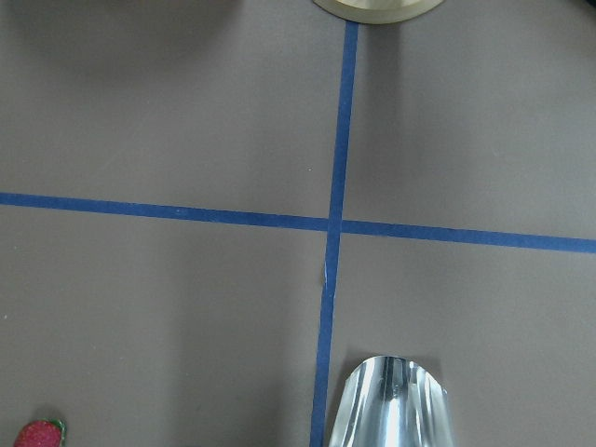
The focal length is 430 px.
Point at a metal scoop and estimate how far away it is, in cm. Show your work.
Location: (394, 404)
Edge pixels: (341, 401), (446, 401)
Apparent size = 446 - 341 = 105 px
Real size ≈ 7.5 cm
Depth = focal length * real size / apparent size = 430 * 7.5 / 105 = 30.7 cm
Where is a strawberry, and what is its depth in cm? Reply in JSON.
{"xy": [40, 433], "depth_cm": 32.4}
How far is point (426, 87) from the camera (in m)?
0.33
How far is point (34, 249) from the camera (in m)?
0.35
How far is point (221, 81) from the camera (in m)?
0.34
